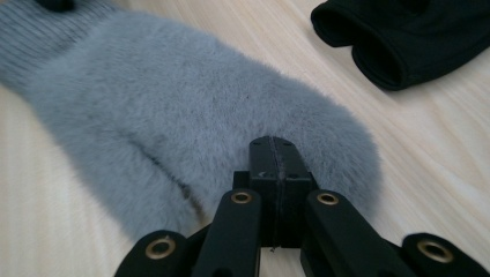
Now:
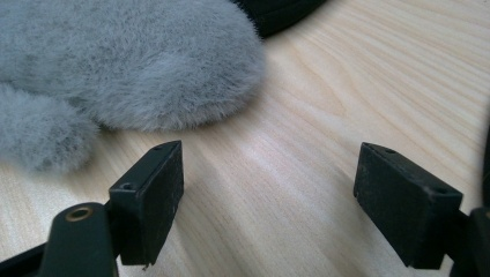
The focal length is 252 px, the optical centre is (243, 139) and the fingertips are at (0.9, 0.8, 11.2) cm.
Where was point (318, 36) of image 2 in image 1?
[460, 94]
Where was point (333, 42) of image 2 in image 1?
[476, 103]
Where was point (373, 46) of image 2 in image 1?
out of view
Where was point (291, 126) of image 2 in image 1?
[429, 188]
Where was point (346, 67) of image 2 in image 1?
[488, 134]
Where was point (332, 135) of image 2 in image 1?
[468, 208]
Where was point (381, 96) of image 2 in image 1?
out of view
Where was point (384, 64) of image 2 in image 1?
out of view
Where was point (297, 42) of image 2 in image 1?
[437, 97]
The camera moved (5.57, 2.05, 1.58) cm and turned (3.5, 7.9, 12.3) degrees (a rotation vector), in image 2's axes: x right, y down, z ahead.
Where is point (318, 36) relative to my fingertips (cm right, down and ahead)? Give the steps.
Match in image 1: (460, 94)
Lens distortion: small
With the camera's turn undone = (460, 94) rotated by (-3.5, -7.9, -12.3) degrees = (393, 76)
Disparity in x = 393 - 318 = 75 px
Pixels from centre = 393 - 243 = 150 px
Depth = (focal length * move right - pixels from centre * move ahead) / disparity = (252 * 5.57 - 150 * 1.58) / 75 = (1403.64 - 237) / 75 = 1166.64 / 75 = 15.6 cm
Right of the camera = (x - centre x) * depth / focal length = (318 - 243) * 15.6 / 252 = 4.6 cm
Down from the camera = (y - centre y) * depth / focal length = (36 - 139) * 15.6 / 252 = -6.4 cm
From the fingertips = (right, down, depth) - fingertips = (4.6, -6.4, 15.6) - (0.9, 0.8, 11.2) = (3.7, -7.2, 4.4) cm
Between the fingers? no
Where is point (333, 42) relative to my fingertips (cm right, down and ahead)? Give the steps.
Match in image 1: (476, 103)
Lens distortion: small
With the camera's turn undone = (476, 103) rotated by (-3.5, -7.9, -12.3) degrees = (407, 82)
Disparity in x = 407 - 333 = 74 px
Pixels from centre = 407 - 243 = 164 px
Depth = (focal length * move right - pixels from centre * move ahead) / disparity = (252 * 5.57 - 164 * 1.58) / 74 = (1403.64 - 259.12) / 74 = 1144.52 / 74 = 15.5 cm
Right of the camera = (x - centre x) * depth / focal length = (333 - 243) * 15.5 / 252 = 5.5 cm
Down from the camera = (y - centre y) * depth / focal length = (42 - 139) * 15.5 / 252 = -6.0 cm
From the fingertips = (right, down, depth) - fingertips = (5.5, -6.0, 15.5) - (0.9, 0.8, 11.2) = (4.6, -6.8, 4.3) cm
Between the fingers? no
